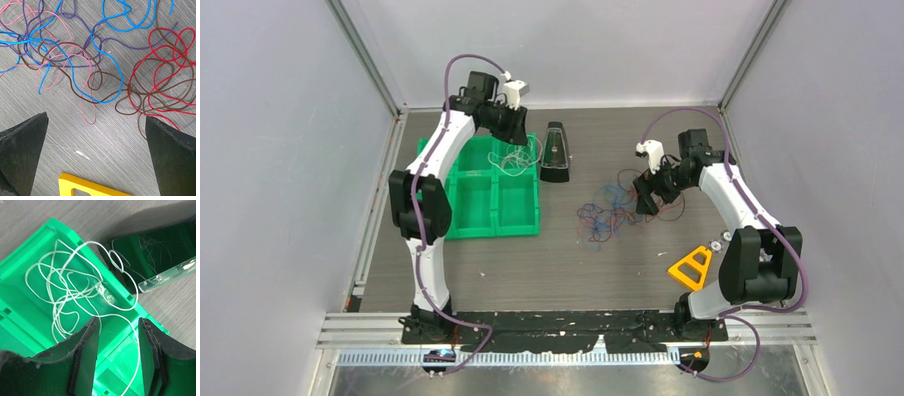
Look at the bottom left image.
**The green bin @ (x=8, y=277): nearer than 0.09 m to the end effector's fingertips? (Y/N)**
N

